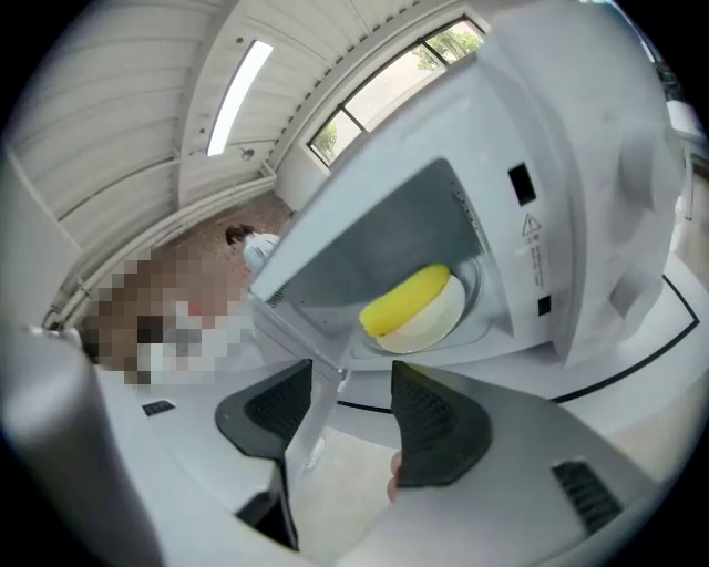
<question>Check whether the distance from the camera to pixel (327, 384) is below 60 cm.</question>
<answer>Yes.</answer>
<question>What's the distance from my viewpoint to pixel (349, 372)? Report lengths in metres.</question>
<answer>0.318 m.</answer>
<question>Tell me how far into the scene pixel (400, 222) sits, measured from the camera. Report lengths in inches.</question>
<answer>Roughly 13.4 in.</answer>
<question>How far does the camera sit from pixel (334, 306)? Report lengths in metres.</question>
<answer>0.359 m.</answer>
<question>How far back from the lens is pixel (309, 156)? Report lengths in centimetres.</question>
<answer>Estimated at 255.4 cm.</answer>
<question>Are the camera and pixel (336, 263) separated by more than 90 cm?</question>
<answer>No.</answer>
